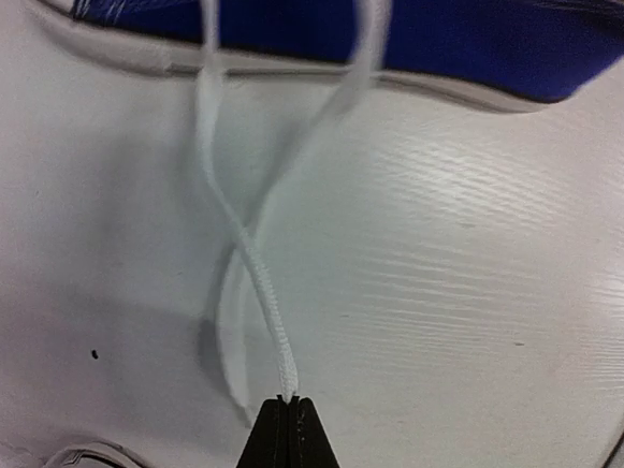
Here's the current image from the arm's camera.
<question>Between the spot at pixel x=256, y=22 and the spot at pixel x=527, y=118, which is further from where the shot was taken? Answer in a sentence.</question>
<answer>The spot at pixel x=527, y=118 is more distant.</answer>
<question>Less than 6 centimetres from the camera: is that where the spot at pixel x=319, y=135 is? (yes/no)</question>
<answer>No.</answer>
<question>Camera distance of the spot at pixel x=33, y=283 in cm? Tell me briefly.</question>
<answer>Somewhere near 14.5 centimetres.</answer>
